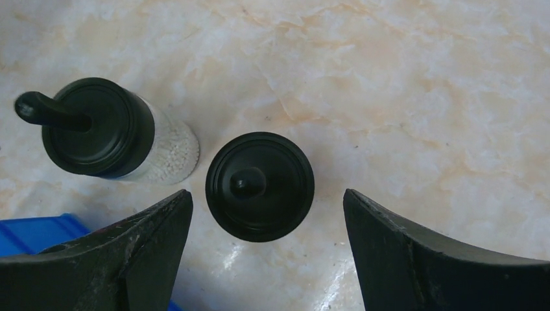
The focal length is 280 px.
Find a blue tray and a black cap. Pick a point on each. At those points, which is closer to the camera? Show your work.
Blue tray: at (29, 234), depth ≈ 21.6 cm
Black cap: at (260, 184), depth ≈ 11.8 cm
Compare the depths: 11.8 < 21.6
Closer to the camera: black cap
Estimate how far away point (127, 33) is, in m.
0.299
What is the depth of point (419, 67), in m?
0.266
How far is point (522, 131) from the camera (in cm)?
25.1
